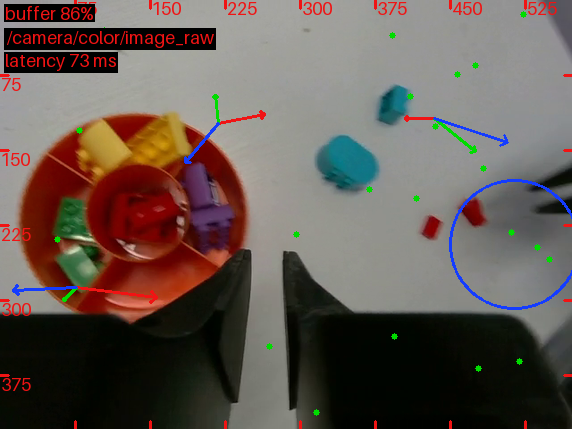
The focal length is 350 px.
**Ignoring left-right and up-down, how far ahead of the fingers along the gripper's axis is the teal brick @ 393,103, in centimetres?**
26.4

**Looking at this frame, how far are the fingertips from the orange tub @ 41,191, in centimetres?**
18.5

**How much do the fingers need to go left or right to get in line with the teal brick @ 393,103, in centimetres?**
right 13.1

